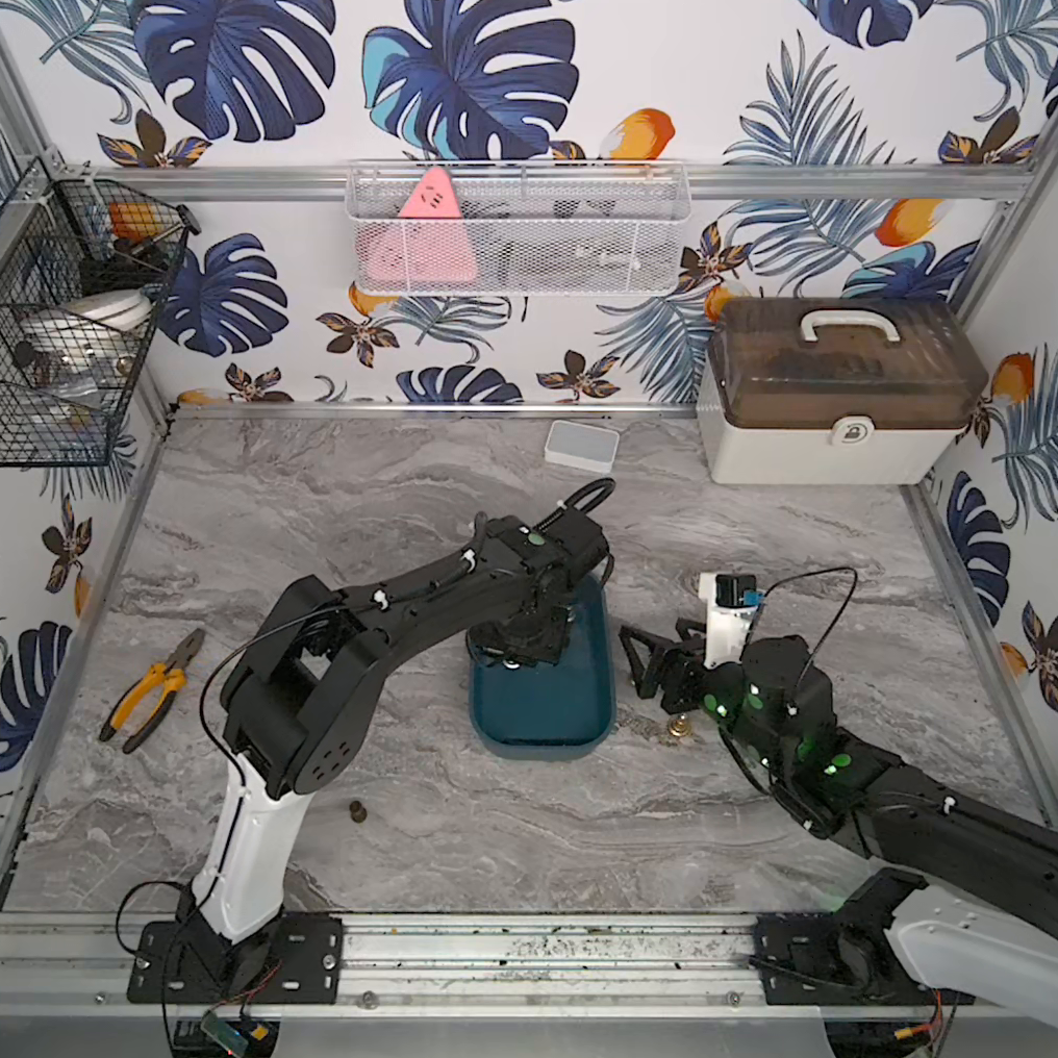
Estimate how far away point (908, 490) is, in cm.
116.0
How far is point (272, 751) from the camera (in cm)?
52.6
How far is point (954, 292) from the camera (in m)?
1.090
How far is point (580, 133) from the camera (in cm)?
92.4
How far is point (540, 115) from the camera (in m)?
0.907
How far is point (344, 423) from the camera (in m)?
1.230
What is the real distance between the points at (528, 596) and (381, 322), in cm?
62.5
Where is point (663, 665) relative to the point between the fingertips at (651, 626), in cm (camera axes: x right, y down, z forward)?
-0.7, 2.3, -9.3
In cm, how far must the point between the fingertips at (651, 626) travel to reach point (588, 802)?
20.9
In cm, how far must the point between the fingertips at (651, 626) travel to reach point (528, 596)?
22.9
